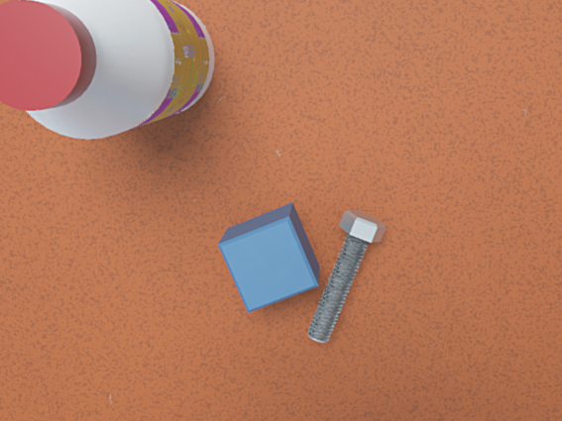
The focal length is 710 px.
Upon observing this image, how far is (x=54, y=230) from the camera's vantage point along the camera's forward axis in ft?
1.190

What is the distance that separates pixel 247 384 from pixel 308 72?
16.3 cm

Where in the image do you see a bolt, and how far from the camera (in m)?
(344,270), 0.343 m

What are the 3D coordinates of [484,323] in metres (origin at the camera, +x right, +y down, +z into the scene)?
(0.103, 0.057, 0.358)

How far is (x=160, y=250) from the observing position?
36.1cm

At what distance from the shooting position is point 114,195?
1.171 ft

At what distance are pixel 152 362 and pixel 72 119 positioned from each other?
7.11 inches

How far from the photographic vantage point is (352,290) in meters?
0.359

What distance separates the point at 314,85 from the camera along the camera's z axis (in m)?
0.339

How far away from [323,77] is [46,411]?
22.8 centimetres

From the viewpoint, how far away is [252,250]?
32.1cm

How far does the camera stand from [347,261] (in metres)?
0.341

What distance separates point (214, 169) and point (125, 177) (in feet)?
0.146

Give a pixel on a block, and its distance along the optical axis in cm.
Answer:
[270, 258], 32.2 cm

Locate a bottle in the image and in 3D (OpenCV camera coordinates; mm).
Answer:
(93, 54), at (-54, -45, 206)

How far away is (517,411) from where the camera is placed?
36.6 centimetres

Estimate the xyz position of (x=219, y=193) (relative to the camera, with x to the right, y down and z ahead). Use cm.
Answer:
(-3.0, -0.8, 35.3)
